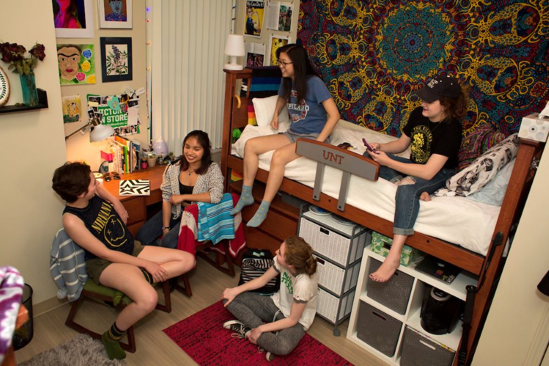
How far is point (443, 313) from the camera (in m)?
2.389
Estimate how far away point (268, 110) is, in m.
3.301
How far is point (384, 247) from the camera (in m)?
2.516
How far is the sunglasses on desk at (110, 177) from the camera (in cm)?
321.7
